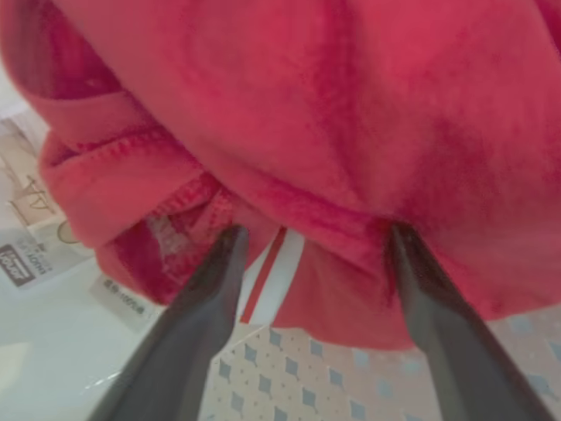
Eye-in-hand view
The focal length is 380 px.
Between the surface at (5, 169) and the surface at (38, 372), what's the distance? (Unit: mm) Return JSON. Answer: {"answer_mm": 89}
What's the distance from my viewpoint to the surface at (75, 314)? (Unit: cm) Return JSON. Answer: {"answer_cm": 17.4}
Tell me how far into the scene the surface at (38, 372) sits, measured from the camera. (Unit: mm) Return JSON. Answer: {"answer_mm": 175}
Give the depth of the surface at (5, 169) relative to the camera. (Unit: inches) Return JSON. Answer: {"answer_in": 6.0}
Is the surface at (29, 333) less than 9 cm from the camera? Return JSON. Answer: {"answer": false}
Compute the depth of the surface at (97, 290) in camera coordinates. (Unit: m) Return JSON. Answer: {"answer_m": 0.173}
